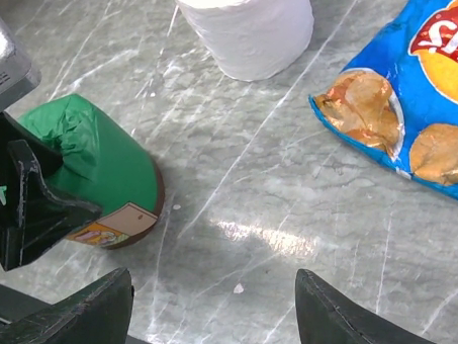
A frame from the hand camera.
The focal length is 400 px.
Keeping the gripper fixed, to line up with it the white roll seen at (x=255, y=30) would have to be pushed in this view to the left.
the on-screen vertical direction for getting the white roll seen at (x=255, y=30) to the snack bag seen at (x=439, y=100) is down
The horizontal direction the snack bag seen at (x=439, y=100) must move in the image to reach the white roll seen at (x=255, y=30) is left.
